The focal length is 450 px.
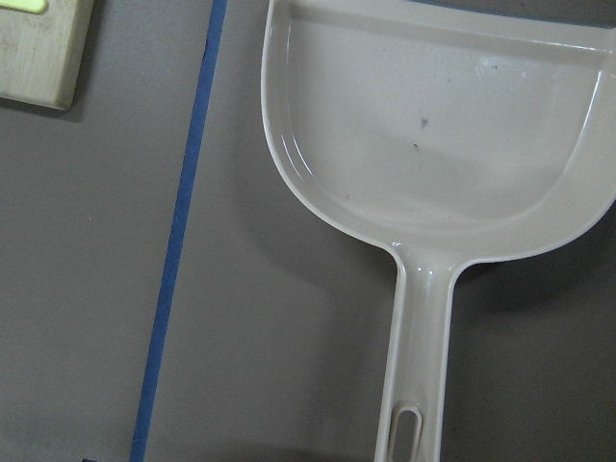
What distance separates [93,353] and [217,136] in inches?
6.87

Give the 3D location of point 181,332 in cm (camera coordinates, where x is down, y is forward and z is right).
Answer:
(6.9, 31.0, -8.8)

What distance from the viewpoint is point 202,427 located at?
12.24 inches

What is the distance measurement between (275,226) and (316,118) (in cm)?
7.8

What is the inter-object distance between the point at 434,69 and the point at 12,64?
0.28m

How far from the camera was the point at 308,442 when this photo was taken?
0.31 metres

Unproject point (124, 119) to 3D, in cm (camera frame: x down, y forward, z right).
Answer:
(-7.9, 30.9, -12.7)

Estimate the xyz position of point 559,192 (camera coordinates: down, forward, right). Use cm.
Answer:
(-2.7, 29.4, 16.5)

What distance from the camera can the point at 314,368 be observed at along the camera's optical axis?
307 millimetres

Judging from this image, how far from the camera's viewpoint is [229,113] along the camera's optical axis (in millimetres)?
307

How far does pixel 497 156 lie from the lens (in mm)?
299

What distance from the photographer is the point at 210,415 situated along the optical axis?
31.1 centimetres

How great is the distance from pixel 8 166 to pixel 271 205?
18.7 centimetres

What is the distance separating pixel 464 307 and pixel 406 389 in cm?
9.0

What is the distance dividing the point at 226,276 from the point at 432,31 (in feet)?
0.71

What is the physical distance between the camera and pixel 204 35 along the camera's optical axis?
0.31 m

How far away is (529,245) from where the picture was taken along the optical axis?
26.0 cm

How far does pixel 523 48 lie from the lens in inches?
11.72
